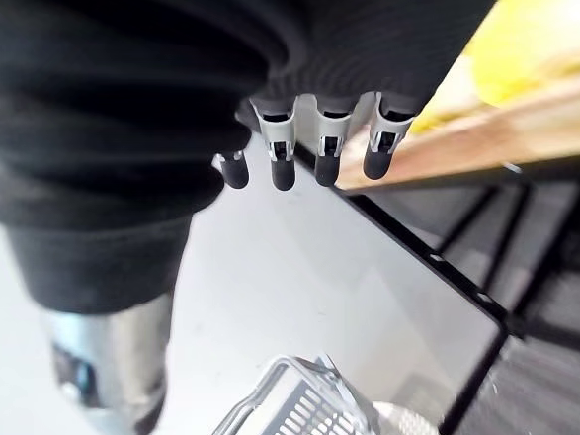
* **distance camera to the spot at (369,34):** 65 mm
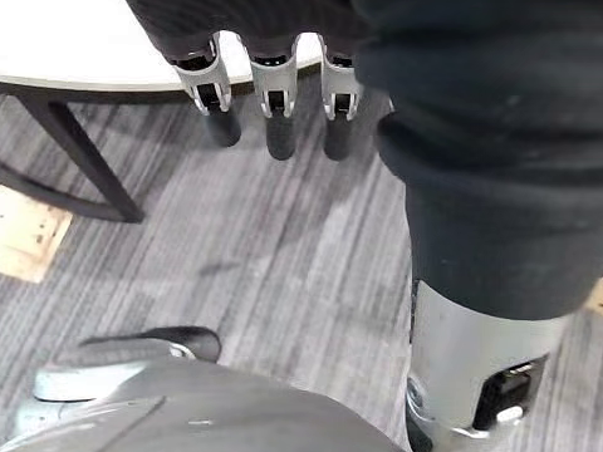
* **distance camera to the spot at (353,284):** 573 mm
